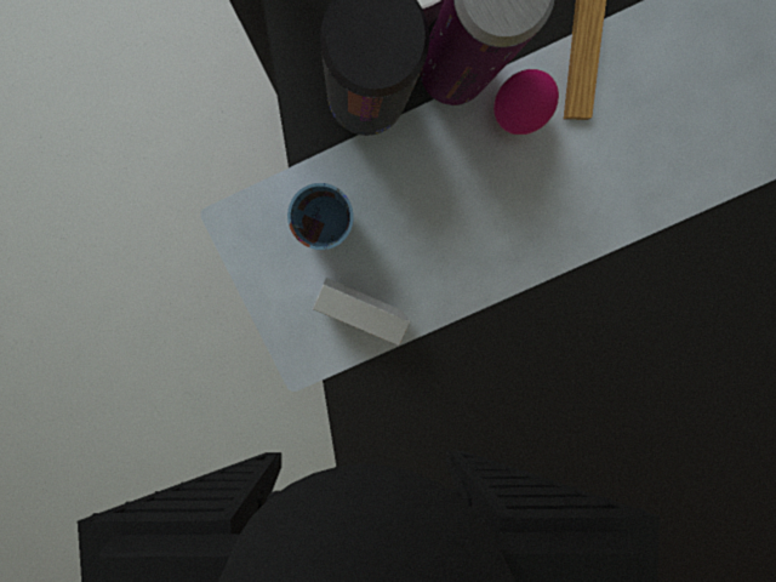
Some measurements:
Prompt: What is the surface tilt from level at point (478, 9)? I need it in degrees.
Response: 0

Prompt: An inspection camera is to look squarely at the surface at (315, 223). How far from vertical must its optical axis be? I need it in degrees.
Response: 0

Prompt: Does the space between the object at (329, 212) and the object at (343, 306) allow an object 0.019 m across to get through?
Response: Yes

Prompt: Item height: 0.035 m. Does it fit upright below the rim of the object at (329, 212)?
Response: Yes

